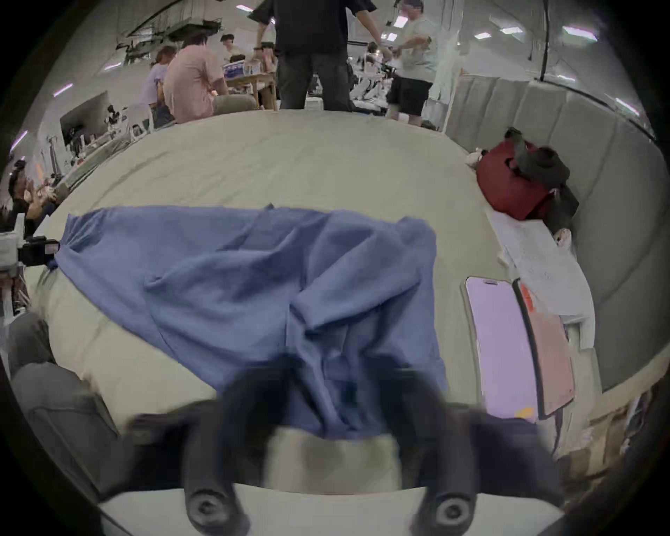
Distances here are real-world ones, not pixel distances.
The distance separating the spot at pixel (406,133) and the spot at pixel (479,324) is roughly 67.1 centimetres.
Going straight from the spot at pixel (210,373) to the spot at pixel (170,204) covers 25.1 centimetres.
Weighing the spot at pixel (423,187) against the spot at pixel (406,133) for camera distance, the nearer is the spot at pixel (423,187).
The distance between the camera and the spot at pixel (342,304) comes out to 12.3 centimetres.
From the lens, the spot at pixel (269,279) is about 14.2 centimetres away.
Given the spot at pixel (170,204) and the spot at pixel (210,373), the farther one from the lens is the spot at pixel (170,204).
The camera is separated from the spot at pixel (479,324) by 14.6 centimetres.
